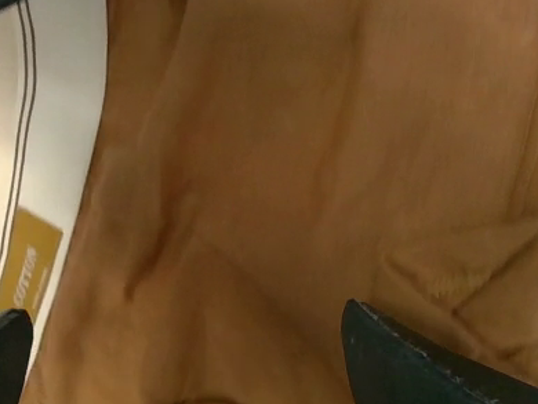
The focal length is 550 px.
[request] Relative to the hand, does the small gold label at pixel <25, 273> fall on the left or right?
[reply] left
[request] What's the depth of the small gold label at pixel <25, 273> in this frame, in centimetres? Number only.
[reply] 22.8
